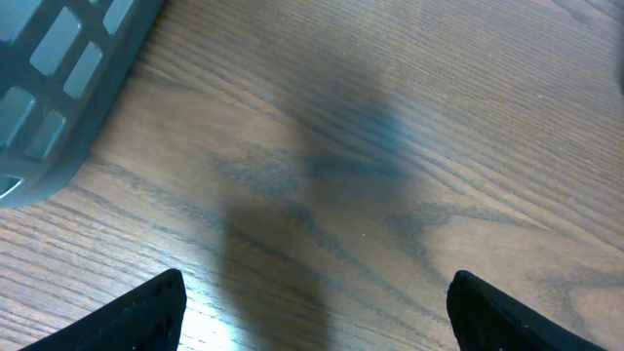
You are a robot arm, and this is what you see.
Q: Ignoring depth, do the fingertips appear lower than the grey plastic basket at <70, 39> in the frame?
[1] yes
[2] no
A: [1] yes
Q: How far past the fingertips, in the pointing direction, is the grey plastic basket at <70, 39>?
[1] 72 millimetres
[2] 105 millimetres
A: [1] 72 millimetres
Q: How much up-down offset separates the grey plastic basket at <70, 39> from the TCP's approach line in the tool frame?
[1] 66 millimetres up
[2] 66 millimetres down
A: [1] 66 millimetres up
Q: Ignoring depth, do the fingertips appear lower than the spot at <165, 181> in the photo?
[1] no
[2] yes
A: [2] yes
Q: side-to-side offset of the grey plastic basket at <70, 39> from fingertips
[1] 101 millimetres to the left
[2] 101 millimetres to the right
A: [1] 101 millimetres to the left
